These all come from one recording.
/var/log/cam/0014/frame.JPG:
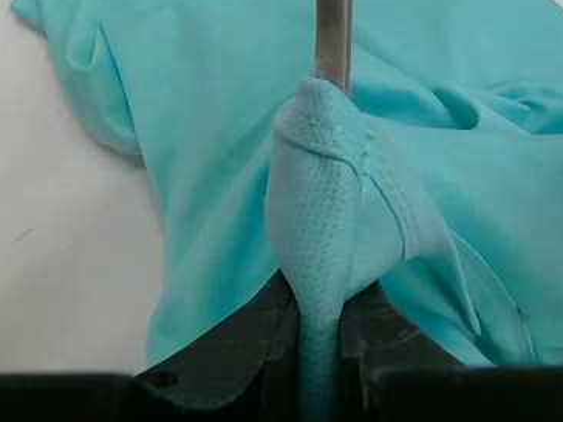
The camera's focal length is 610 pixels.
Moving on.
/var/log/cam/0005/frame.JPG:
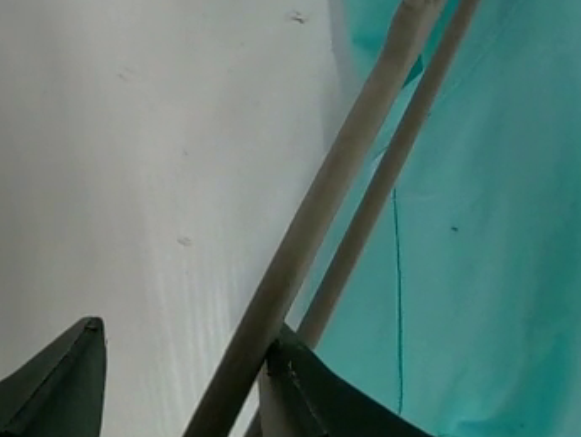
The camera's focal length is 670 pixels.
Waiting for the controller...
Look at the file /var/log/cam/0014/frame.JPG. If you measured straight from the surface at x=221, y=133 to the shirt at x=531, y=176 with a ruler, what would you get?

5.9 in.

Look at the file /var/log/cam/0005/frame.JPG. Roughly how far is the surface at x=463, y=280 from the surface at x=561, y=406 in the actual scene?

2.7 in.

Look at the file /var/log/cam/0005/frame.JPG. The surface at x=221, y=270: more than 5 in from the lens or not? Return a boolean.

True

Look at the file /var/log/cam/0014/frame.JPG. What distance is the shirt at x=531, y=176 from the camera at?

10.2 in.

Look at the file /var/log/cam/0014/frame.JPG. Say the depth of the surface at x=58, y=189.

13.0 in.

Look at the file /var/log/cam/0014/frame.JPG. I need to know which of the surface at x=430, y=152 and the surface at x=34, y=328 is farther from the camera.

The surface at x=34, y=328.

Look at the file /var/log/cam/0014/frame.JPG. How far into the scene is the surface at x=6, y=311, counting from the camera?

12.5 in.

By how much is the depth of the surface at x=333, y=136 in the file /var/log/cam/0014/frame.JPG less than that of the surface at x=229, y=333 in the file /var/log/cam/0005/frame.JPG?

8.0 in.

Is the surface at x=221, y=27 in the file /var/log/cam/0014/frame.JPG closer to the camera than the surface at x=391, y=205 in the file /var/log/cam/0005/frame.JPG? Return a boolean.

False

